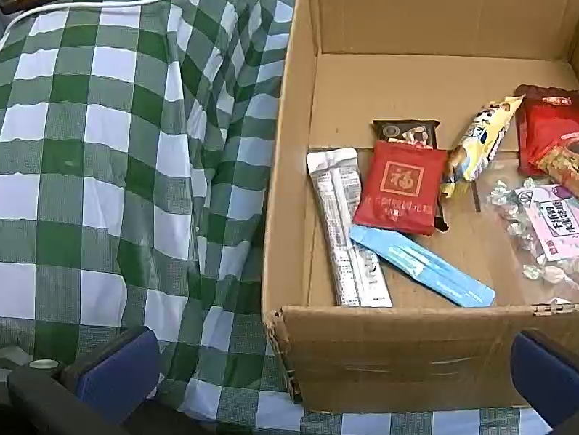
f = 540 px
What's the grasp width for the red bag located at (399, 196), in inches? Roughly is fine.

2

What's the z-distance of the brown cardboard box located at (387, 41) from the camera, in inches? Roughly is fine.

20

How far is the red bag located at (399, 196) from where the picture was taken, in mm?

389

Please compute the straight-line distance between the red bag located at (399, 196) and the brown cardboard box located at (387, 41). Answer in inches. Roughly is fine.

8

